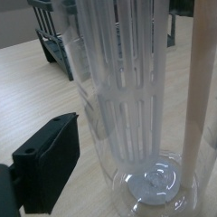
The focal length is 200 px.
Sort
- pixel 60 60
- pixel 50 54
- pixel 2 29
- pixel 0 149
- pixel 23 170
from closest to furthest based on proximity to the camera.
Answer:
pixel 23 170 < pixel 0 149 < pixel 60 60 < pixel 50 54 < pixel 2 29

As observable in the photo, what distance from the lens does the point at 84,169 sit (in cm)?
17.4

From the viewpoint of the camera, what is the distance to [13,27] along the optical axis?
1.455m

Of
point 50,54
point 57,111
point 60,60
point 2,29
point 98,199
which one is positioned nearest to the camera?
point 98,199

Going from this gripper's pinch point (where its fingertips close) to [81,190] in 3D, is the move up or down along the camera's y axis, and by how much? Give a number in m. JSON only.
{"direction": "down", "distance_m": 0.056}

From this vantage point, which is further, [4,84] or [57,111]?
[4,84]

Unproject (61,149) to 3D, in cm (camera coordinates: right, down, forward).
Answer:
(-1.9, 1.7, 8.3)

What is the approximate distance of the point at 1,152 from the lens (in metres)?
0.212

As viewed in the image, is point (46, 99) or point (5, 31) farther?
point (5, 31)

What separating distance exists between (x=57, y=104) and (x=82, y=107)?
0.037 metres

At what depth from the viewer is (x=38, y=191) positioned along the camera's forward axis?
0.232 ft

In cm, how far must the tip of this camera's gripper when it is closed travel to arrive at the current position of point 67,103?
17.4

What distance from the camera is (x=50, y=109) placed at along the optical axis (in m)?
0.259

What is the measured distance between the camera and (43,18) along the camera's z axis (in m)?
0.306

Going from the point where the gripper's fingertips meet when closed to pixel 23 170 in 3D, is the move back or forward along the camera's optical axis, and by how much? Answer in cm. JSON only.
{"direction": "back", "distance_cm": 4.2}

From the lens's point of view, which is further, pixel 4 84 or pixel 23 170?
pixel 4 84

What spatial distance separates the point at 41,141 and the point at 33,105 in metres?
0.208

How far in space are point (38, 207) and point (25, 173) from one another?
0.047 ft

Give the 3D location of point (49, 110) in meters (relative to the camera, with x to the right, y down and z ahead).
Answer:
(-0.072, 0.003, 0.258)

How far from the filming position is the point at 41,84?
0.314m

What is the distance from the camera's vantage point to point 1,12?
4.528 feet

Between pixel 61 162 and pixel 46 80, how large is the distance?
0.852 ft

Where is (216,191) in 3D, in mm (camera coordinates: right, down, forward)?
(81, 62, 136)

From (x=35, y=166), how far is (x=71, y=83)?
0.246 metres

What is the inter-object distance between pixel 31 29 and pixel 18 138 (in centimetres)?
150.2

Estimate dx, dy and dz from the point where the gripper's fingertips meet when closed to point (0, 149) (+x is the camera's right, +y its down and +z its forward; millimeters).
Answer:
(-134, 34, 104)

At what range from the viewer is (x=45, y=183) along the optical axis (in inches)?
2.84
